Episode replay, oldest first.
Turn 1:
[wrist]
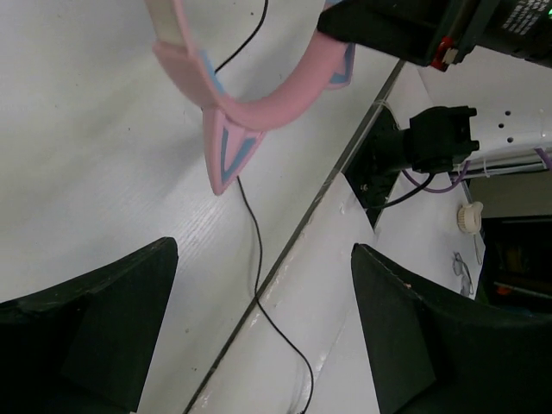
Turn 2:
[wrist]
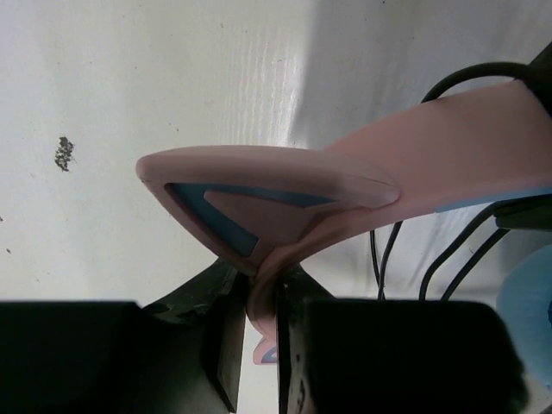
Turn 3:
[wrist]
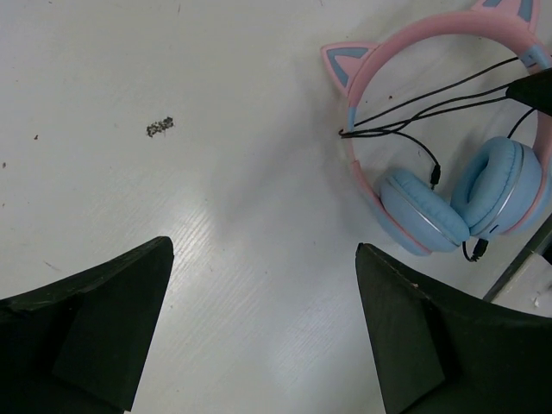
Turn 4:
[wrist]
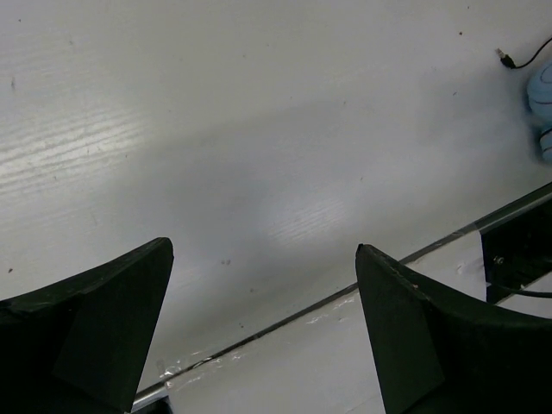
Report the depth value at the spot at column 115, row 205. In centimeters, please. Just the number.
27.6
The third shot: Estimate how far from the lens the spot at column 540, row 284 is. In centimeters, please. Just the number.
37.5
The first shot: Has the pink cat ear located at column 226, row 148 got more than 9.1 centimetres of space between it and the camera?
yes
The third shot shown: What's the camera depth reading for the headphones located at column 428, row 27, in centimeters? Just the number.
28.3
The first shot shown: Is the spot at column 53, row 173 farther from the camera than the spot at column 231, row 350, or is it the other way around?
spot at column 231, row 350
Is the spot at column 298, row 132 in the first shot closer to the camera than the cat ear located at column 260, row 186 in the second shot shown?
no
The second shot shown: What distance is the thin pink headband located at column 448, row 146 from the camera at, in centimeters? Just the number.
7.1
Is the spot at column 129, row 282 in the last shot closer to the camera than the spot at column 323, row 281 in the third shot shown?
yes
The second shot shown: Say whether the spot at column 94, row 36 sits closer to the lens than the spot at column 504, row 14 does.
no
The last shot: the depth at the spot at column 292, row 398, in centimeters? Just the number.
36.4
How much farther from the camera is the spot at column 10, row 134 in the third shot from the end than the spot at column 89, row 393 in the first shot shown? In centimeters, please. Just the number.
15.6
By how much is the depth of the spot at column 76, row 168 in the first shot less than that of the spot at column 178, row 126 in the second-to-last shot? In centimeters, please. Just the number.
7.7
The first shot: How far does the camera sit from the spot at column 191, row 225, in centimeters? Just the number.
32.5
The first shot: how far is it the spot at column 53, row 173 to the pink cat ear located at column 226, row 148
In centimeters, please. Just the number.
14.4
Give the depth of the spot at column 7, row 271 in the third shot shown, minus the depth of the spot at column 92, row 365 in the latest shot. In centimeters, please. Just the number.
24.1
